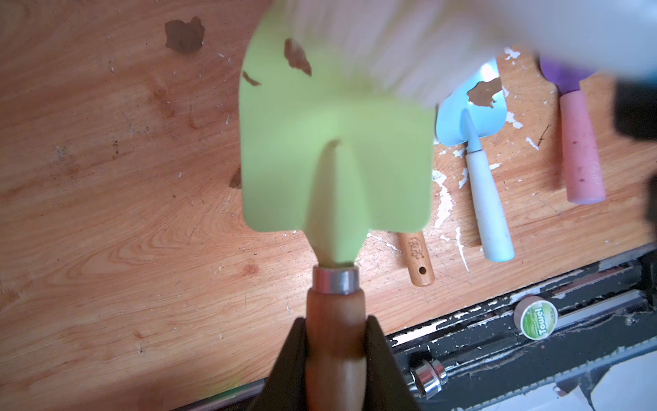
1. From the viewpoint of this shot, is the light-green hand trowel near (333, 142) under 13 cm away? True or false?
True.
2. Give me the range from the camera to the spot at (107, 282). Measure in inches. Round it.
9 in.
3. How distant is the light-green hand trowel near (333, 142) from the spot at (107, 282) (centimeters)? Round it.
28 cm.
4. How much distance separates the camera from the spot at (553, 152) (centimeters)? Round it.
25 cm.
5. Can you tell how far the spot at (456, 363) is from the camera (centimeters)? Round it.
27 cm.
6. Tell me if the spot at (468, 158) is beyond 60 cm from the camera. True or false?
False.
